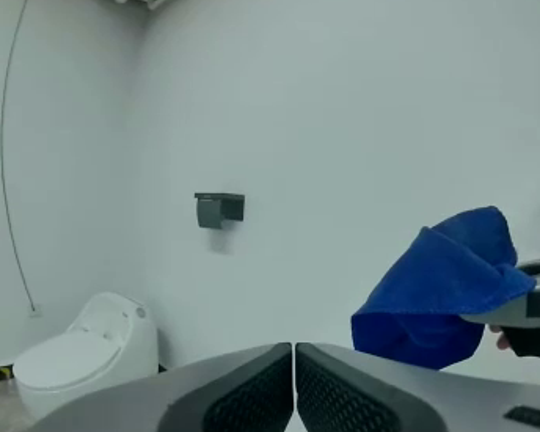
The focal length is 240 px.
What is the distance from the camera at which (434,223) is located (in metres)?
0.541

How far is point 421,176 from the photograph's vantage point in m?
0.562

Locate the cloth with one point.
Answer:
(440, 296)

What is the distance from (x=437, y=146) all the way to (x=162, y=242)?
126.2 centimetres

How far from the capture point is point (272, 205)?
2.707 feet

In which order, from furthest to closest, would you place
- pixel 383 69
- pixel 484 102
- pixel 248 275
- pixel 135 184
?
pixel 135 184, pixel 248 275, pixel 383 69, pixel 484 102

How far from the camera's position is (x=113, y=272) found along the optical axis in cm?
150.8

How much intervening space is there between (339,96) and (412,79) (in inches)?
8.94

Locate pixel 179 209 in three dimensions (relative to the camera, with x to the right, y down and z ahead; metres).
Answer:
(-0.436, -0.032, 1.121)

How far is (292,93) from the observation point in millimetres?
789

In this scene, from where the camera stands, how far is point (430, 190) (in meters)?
0.548

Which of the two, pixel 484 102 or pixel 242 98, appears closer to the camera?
pixel 484 102

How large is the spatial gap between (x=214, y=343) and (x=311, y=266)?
0.630 metres

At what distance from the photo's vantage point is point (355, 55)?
66.5 centimetres

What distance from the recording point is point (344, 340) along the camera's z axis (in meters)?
0.669

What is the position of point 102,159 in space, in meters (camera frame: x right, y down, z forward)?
(-1.137, -0.390, 1.445)

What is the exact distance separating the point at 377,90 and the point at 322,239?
0.494 m
